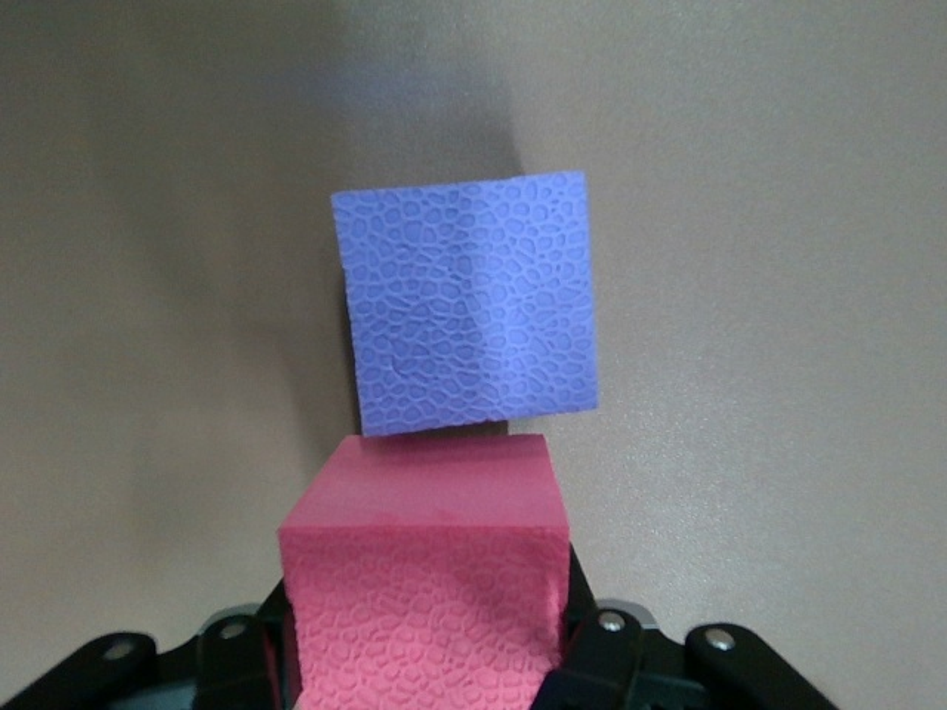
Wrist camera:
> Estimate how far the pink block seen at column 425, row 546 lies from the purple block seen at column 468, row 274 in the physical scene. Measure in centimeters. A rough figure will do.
Looks like 6 centimeters.
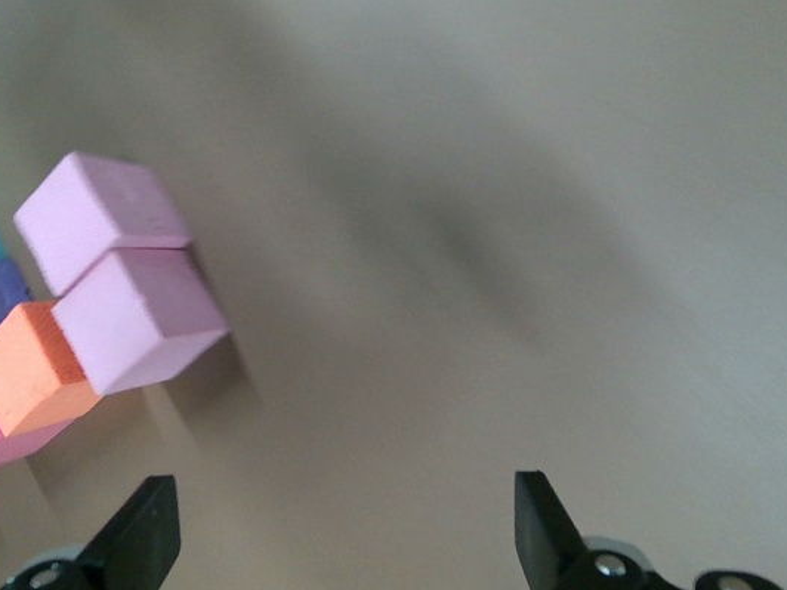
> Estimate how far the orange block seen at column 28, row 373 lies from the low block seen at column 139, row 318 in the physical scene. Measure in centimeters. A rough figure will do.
Looks like 9 centimeters.
